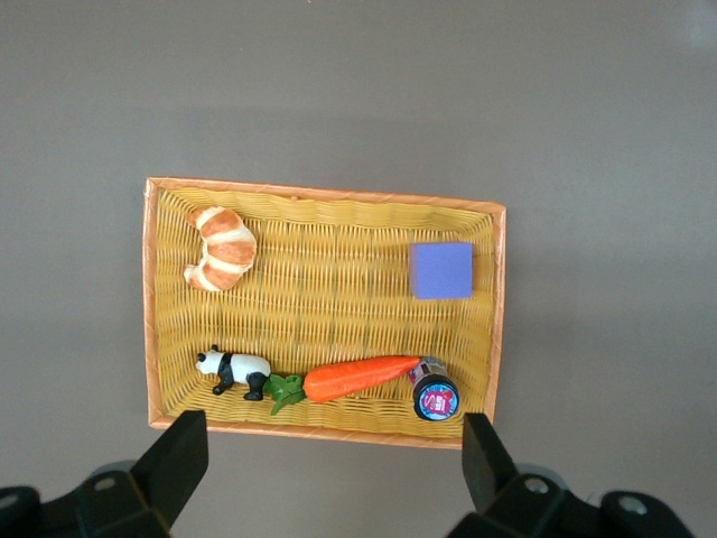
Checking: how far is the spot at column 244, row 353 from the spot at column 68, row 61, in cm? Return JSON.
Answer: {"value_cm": 40.9}
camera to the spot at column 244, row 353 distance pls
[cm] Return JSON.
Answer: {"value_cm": 54.3}
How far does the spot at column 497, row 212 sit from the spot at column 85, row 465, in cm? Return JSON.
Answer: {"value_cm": 60.6}
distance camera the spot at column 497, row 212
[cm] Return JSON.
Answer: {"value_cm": 47.0}
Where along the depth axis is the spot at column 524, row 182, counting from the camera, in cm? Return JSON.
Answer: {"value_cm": 53.3}
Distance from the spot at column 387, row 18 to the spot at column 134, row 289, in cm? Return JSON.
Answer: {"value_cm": 45.2}
